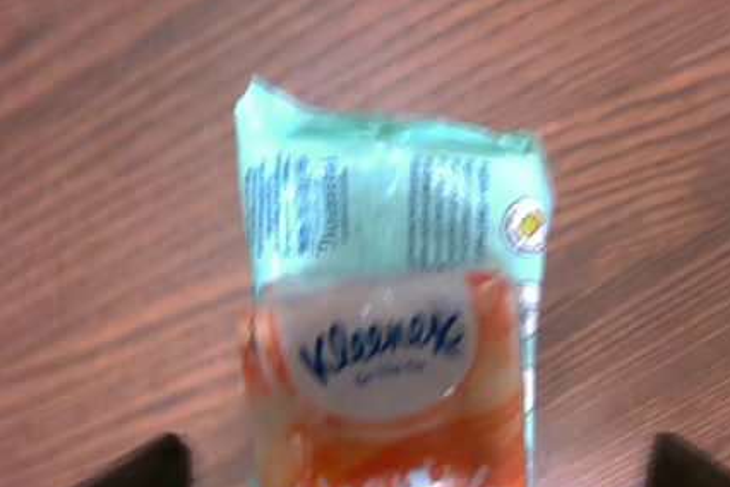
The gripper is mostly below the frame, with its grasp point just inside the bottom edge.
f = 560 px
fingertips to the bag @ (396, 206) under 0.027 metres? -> nope
